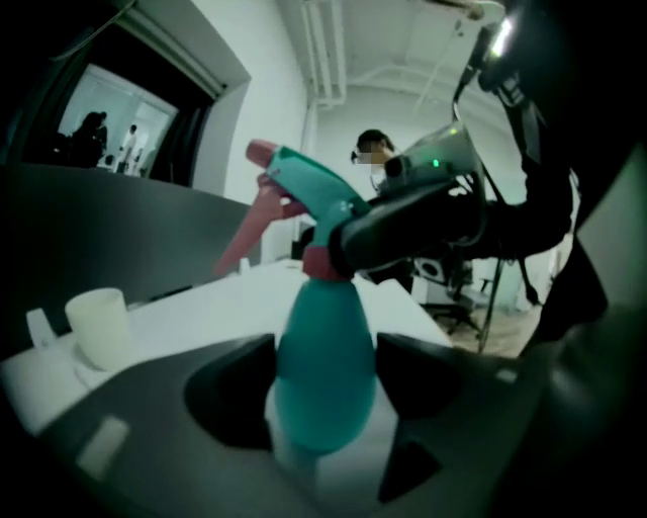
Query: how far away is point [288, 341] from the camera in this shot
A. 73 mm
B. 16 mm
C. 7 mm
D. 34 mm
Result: A. 73 mm
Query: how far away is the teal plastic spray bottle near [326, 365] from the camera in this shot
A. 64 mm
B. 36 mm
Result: A. 64 mm
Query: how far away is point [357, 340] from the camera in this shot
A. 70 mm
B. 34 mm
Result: A. 70 mm
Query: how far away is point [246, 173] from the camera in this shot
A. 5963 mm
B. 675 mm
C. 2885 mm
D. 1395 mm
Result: B. 675 mm
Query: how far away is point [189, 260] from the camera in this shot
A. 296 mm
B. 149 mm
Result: A. 296 mm
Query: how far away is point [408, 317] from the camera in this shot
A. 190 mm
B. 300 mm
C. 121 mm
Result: B. 300 mm
